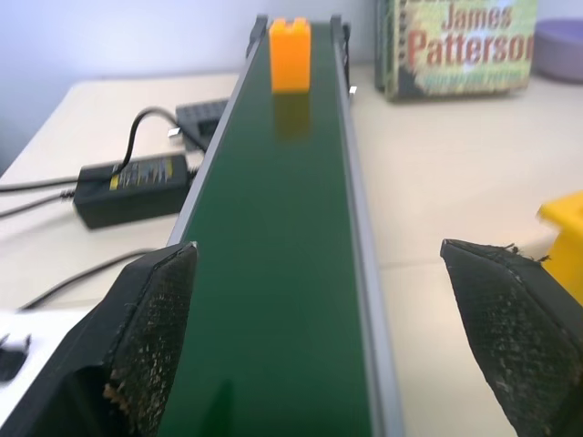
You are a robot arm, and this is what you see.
If the aim is to nudge the yellow-orange block at pixel x=290, y=40 so it ends up further from the power adapter, should the gripper contact the yellow-orange block at pixel x=290, y=40 on its right or left side from the camera's perspective? left
Does the power adapter come before or after the image centre in a left-to-right scan? before
